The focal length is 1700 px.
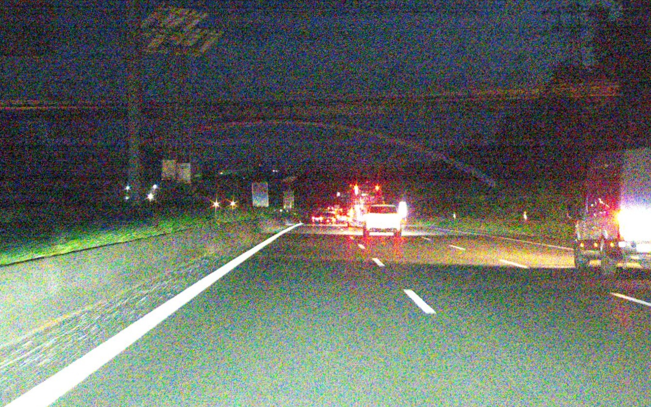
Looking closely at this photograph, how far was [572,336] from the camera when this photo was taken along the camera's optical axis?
19.0 meters

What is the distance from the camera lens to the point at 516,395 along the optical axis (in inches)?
522

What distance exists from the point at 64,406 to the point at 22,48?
3210 centimetres

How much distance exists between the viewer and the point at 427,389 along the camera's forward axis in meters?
13.6

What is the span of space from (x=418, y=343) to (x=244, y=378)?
4092 millimetres

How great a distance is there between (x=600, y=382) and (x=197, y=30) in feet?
127

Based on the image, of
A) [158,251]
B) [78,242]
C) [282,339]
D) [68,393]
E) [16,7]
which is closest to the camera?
[68,393]

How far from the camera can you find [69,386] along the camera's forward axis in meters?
13.7

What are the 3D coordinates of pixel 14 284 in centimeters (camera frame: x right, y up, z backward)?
(-331, -86, -1809)

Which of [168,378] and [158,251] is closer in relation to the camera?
[168,378]

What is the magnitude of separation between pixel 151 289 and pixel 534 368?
43.7 ft

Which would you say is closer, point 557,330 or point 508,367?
point 508,367

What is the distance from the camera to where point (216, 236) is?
159 ft

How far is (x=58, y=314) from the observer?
20.0m

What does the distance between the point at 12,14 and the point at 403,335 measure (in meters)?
26.9

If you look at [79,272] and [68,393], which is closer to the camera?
[68,393]

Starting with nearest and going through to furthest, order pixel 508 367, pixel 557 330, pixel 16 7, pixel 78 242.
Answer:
1. pixel 508 367
2. pixel 557 330
3. pixel 78 242
4. pixel 16 7

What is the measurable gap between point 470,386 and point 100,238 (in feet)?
40.7

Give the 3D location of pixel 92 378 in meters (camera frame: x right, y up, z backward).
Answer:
(-1.97, -1.47, -14.32)

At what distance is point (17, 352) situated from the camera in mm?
16590

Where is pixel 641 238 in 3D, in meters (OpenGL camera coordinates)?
(6.30, -0.70, -33.76)

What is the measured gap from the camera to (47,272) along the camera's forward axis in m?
20.2

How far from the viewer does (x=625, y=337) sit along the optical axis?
62.4ft
